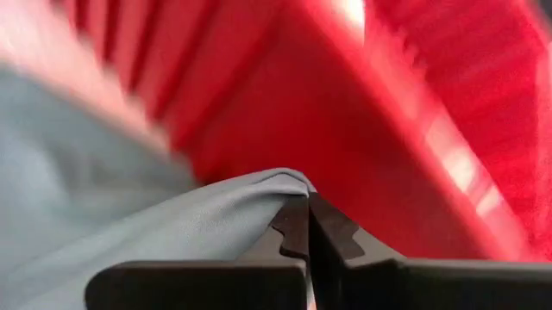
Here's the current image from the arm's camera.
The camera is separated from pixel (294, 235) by 6.9 cm.
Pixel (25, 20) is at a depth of 21.4 cm.
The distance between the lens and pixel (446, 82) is 42.3 cm.
